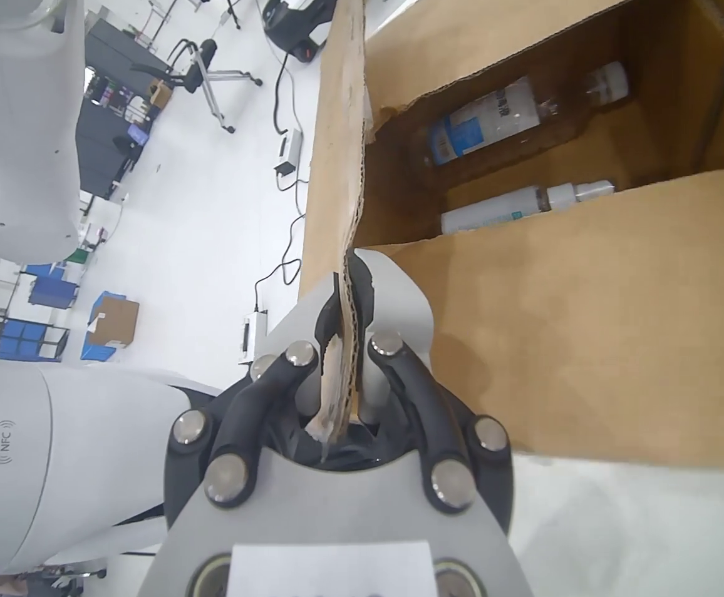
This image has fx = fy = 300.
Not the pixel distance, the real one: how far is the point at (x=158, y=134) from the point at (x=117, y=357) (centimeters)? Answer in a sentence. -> The direct distance between the point at (x=158, y=134) and the point at (x=117, y=357) works out to 279.5 centimeters.
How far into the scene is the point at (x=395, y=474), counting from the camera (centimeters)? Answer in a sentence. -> The depth of the point at (x=395, y=474) is 6.2 centimeters.
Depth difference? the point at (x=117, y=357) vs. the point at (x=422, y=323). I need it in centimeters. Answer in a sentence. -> The distance from the camera to the point at (x=117, y=357) exceeds that to the point at (x=422, y=323) by 224.2 centimeters.
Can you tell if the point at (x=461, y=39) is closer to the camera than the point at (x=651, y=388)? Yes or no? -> No
